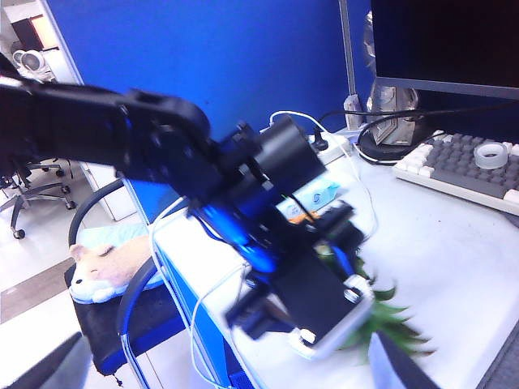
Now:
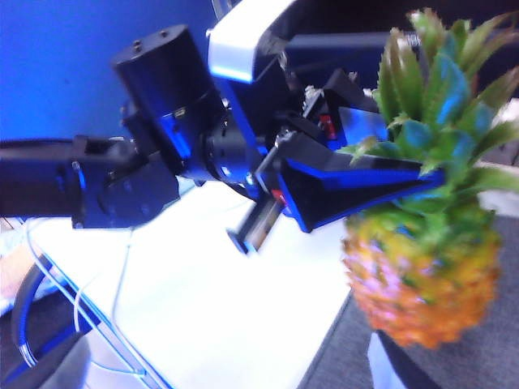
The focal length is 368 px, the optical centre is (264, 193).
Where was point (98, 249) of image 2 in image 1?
[216, 261]
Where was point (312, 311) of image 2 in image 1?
[442, 375]
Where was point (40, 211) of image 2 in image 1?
moved
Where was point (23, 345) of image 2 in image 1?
[124, 334]
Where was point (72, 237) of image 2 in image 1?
[192, 244]
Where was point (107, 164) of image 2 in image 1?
moved
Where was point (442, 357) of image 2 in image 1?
out of view
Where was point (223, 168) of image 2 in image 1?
moved
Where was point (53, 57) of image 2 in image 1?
[199, 80]
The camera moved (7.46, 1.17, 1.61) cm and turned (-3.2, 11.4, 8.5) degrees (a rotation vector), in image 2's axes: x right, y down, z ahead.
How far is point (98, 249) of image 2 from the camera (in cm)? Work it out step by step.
Match in image 1: (216, 261)
Lens distortion: small
Corrected for the turn = (216, 261) rotated by (3.2, -11.4, -8.5) degrees = (149, 255)
Shift in x = 149 - 98 = 51 px
Pixels from centre = 149 - 264 = -115 px
Depth = (focal length * move right - pixels from centre * move ahead) / shift = (368 * 7.46 - (-115) * 1.61) / 51 = (2745.28 - (-185.15)) / 51 = 2930.43 / 51 = 57.5 cm
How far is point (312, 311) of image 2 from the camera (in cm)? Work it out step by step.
Match in image 1: (442, 375)
Lens distortion: small
Corrected for the turn = (442, 375) rotated by (3.2, -11.4, -8.5) degrees = (376, 317)
Shift in x = 376 - 312 = 64 px
Pixels from centre = 376 - 264 = 112 px
Depth = (focal length * move right - pixels from centre * move ahead) / shift = (368 * 7.46 - 112 * 1.61) / 64 = (2745.28 - 180.32) / 64 = 2564.96 / 64 = 40.1 cm
